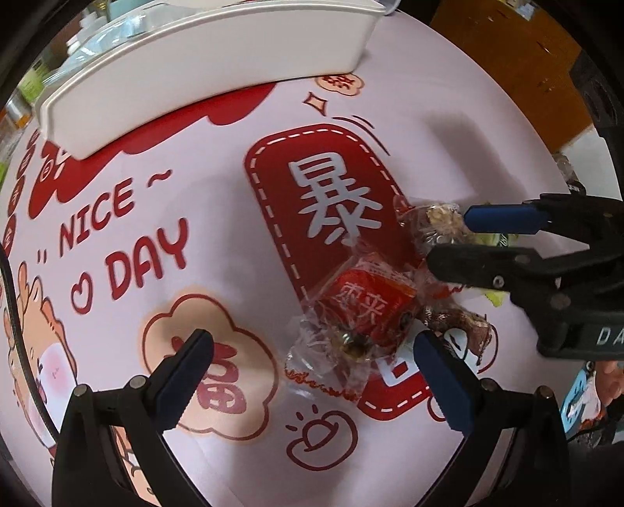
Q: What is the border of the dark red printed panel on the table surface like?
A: It has a white dashed line running just inside its edge, like stitching.
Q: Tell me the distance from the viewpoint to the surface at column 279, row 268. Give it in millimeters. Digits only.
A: 135
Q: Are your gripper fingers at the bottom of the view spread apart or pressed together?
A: Spread apart
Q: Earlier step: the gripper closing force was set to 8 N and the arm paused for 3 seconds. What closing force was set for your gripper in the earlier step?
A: 8 N
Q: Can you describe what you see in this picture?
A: Black gripper fingers with dark blue tips are around a few small wrapped items on a round pale table printed with red cartoons and lettering, with a white bin near the far edge.
